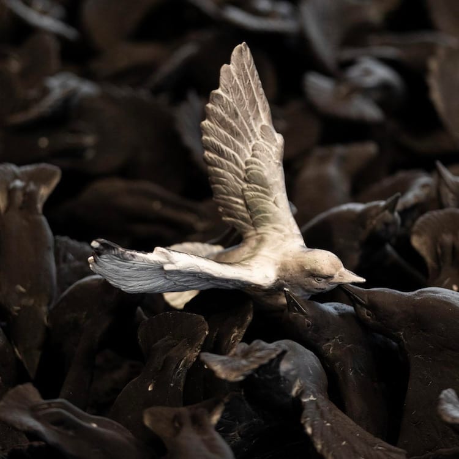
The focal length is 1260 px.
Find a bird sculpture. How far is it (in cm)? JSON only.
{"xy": [240, 207], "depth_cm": 71.4}
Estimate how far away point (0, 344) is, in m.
0.728
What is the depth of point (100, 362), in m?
0.799
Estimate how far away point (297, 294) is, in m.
0.684
